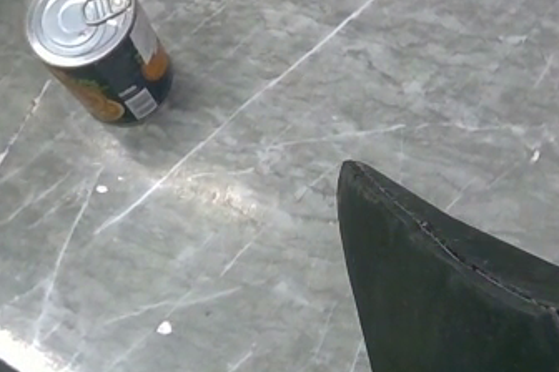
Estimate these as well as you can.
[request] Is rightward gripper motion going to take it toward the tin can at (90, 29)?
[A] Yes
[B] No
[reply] [B] No
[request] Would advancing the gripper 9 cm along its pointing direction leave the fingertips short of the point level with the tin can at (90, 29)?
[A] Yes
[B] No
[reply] [A] Yes
